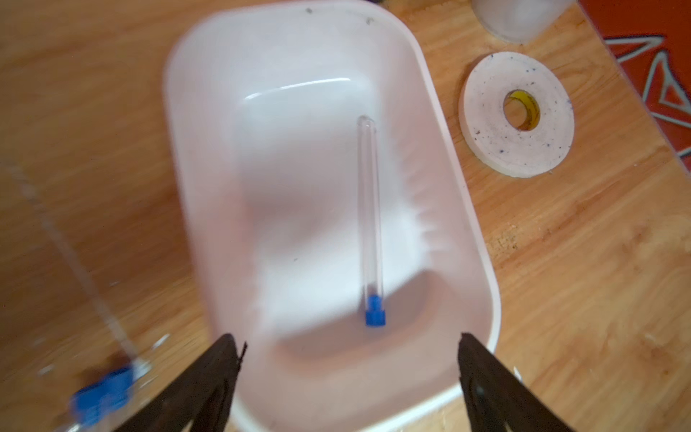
Left/right offset of the blue cap at pixel (375, 315) with respect to the end effector in millimeters? Format: JSON Positive means right.
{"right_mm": 20}

Looking at this photo, what's the depth of the blue cap at pixel (375, 315) in millimeters? Format: JSON
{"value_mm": 191}

